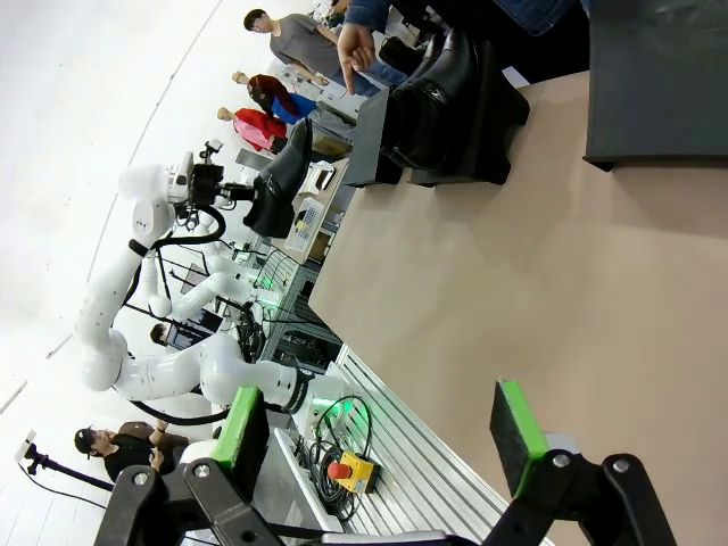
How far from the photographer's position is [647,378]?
13.15 inches

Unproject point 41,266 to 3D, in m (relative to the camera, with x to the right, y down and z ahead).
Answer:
(-2.825, -0.171, 2.946)

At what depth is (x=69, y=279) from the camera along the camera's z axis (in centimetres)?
306.8

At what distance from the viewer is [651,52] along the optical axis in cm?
31.2

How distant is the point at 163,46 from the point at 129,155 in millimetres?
969

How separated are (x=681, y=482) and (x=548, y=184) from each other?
45.7 cm

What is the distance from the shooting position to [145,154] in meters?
3.014

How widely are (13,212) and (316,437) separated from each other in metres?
3.560

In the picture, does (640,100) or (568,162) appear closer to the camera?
(640,100)

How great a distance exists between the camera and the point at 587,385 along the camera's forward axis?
0.412 m

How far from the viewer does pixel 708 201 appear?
12.16 inches

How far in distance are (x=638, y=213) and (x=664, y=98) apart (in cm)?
14.8

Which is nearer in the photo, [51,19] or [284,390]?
[284,390]

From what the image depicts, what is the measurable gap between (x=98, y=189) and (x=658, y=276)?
3.692 metres

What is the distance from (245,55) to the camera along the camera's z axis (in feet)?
9.914

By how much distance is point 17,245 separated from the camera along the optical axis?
9.226 feet

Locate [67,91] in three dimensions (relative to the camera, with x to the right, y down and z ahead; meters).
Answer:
(-2.444, -1.637, 2.604)

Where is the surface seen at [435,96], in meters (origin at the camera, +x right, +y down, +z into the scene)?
(0.113, -0.279, 0.561)

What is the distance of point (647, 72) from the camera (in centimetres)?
31.9

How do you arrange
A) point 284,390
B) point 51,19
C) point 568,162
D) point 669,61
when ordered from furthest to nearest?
1. point 51,19
2. point 284,390
3. point 568,162
4. point 669,61

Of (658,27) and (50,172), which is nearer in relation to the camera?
(658,27)

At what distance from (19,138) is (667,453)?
417.8 cm

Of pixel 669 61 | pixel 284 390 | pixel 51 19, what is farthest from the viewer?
pixel 51 19
